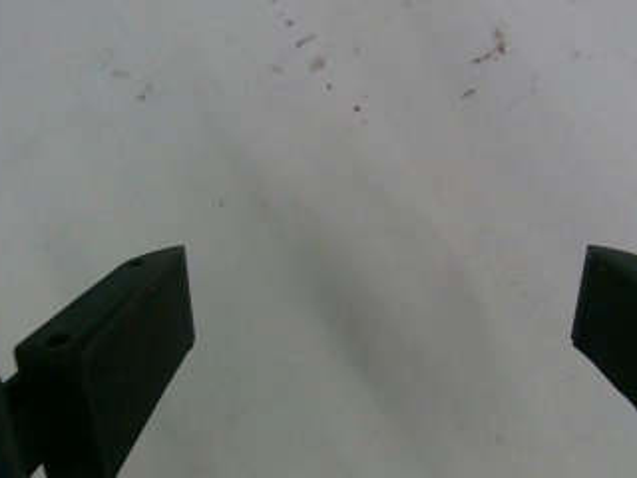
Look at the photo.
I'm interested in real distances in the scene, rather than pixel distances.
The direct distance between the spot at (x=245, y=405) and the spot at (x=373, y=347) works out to 5.3 centimetres.
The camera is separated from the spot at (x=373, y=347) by 16.0 centimetres.
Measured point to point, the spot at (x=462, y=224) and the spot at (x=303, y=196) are 6.0 centimetres apart.
